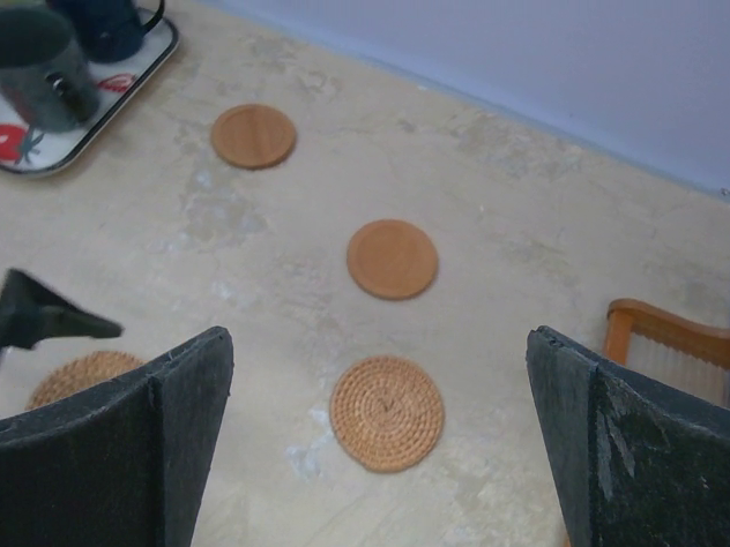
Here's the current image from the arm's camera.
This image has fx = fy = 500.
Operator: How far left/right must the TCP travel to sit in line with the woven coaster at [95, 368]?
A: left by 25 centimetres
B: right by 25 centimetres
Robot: A
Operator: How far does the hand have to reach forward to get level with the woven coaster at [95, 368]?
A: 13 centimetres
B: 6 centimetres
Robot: A
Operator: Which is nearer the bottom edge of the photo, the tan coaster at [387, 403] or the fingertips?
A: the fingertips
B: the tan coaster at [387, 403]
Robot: B
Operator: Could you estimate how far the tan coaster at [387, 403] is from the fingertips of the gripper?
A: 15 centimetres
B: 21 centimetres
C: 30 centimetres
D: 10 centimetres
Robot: C
